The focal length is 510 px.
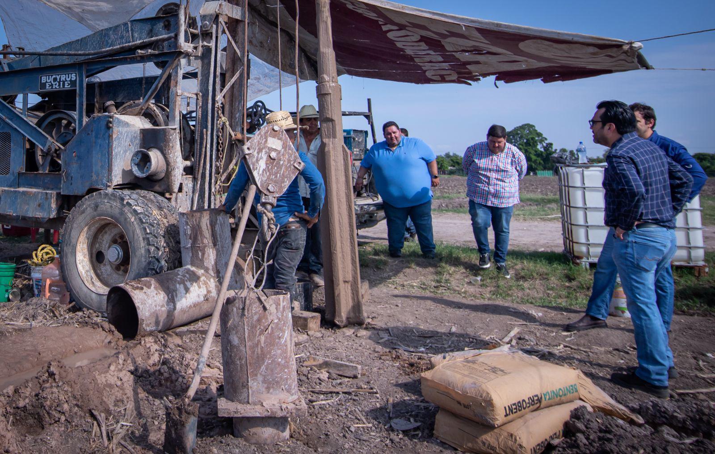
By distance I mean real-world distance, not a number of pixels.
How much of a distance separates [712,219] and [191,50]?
13149mm

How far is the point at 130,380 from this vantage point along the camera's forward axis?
344 centimetres

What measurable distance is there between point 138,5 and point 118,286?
18.5 ft

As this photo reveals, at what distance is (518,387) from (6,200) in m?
6.17

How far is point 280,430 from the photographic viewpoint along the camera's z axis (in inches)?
112

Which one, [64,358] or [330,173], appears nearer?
[64,358]

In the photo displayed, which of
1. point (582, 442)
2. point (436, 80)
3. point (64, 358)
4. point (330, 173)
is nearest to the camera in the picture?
point (582, 442)

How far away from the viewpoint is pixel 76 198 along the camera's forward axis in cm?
579

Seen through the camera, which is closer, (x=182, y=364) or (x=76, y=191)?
(x=182, y=364)

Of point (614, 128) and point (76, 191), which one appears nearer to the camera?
point (614, 128)

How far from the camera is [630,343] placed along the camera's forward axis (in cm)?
446

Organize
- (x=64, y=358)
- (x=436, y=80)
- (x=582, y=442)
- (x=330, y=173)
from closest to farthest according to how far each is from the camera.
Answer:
(x=582, y=442) < (x=64, y=358) < (x=330, y=173) < (x=436, y=80)

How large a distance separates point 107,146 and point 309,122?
2358mm

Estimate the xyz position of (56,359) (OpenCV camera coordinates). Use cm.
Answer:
(-212, 93, 357)

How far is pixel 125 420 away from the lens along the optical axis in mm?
3082

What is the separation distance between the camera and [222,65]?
6.17 m

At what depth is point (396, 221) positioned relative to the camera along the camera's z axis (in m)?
7.39

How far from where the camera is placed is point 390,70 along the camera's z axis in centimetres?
680

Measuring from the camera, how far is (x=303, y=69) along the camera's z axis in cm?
683

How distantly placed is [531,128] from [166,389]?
54.6 metres

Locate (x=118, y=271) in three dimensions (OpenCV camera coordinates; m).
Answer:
(-2.41, 0.44, 5.11)

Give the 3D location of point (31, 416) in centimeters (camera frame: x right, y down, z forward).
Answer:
(-196, 114, 305)

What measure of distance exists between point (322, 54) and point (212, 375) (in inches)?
117
